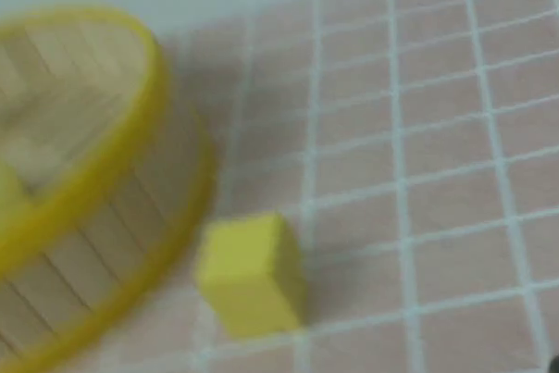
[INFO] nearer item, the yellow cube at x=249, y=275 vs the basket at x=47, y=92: The yellow cube.
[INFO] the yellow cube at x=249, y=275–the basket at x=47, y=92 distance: 22.0 cm.
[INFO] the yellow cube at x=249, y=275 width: 4.3 cm.
